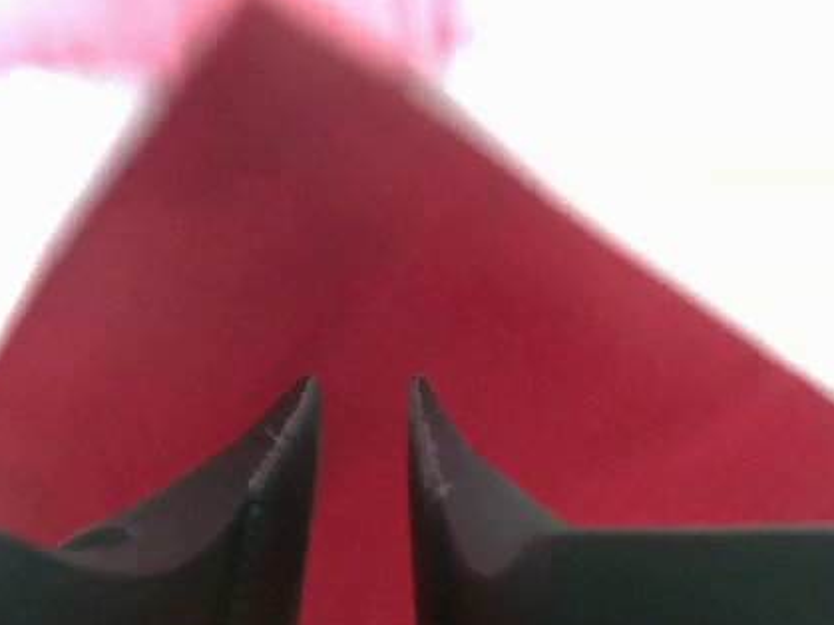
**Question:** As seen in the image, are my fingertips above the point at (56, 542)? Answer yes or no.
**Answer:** Yes.

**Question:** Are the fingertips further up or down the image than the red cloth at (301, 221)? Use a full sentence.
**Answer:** In the image, the fingertips appear further down.

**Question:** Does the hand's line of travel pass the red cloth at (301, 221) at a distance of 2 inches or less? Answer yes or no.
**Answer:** yes

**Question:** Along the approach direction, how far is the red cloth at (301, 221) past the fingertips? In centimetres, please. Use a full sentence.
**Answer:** To be level with the red cloth at (301, 221), the gripper must still advance 5.8 centimetres.

